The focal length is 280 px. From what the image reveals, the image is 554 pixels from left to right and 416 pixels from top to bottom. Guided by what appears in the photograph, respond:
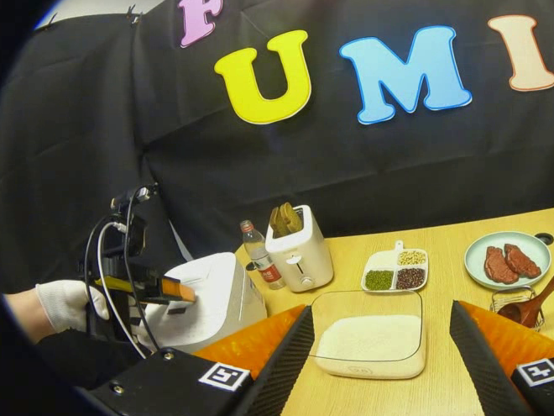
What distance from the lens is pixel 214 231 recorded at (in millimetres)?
1086

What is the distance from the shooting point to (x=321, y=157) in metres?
0.840

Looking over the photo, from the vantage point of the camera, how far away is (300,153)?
0.862 meters

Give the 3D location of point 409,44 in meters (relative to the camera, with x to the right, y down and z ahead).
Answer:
(0.331, -0.541, 0.585)

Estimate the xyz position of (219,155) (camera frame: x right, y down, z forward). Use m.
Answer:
(-0.223, -0.211, 0.981)

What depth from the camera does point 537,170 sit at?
52.5 cm

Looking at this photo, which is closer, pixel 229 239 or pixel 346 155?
pixel 346 155

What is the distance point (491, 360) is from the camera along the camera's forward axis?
62 millimetres

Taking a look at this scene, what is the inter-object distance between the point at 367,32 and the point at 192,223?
3.253ft

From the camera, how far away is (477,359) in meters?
0.075

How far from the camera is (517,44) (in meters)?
0.412

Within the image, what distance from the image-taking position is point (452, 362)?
0.305m

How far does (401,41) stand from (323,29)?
0.248m

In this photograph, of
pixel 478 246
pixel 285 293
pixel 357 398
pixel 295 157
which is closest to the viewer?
pixel 357 398

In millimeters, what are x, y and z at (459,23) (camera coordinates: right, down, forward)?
(459, -625, 483)

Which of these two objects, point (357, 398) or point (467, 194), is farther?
point (467, 194)

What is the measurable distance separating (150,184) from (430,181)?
105.3 cm

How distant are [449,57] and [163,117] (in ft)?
3.388

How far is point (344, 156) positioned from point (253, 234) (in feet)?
1.275

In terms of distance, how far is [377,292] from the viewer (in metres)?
0.531

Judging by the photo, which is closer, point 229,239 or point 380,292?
point 380,292

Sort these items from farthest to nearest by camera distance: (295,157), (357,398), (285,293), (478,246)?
(295,157) → (285,293) → (478,246) → (357,398)

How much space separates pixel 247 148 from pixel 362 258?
56.2 cm
